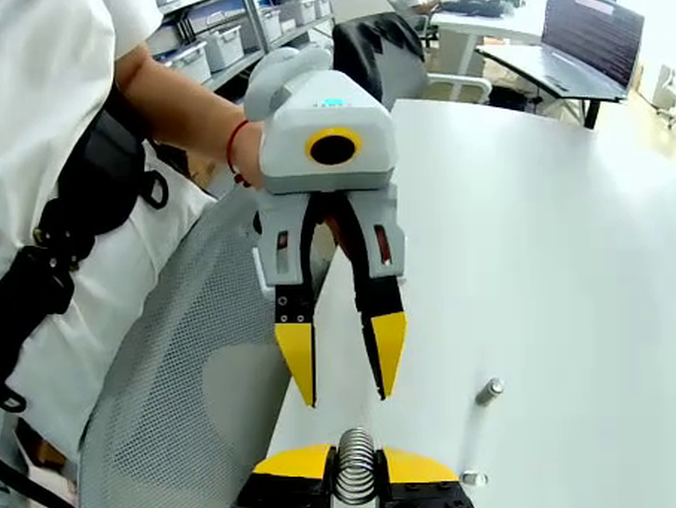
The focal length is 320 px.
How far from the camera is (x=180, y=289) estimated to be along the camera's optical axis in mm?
282

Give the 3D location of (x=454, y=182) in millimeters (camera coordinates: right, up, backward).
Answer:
(182, 117, -467)

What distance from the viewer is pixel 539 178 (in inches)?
17.64

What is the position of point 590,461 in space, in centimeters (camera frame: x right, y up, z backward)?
(26.2, -20.1, -19.2)

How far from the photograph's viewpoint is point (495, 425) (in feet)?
0.813

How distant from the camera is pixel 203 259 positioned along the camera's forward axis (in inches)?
11.93

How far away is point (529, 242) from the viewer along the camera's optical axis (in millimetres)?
373

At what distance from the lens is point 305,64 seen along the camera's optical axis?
0.155 meters

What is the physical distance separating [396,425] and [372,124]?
10.37 inches

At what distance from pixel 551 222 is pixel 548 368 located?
8.85 inches

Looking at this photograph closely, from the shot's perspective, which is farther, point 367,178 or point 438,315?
point 438,315

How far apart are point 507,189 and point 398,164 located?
0.603 feet

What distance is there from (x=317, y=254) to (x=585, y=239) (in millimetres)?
391

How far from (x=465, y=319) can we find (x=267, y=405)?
244mm

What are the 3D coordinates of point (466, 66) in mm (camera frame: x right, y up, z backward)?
(795, 1236, -1651)

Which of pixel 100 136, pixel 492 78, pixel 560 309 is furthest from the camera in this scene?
pixel 492 78

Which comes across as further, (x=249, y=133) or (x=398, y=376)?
(x=398, y=376)

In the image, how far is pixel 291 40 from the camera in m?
2.386

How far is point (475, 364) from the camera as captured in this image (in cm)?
29.2

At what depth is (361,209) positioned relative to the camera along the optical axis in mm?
195

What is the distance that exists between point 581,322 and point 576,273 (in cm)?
7.3

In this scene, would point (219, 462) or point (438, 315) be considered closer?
point (219, 462)

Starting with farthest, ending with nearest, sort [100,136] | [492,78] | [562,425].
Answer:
[492,78] → [562,425] → [100,136]
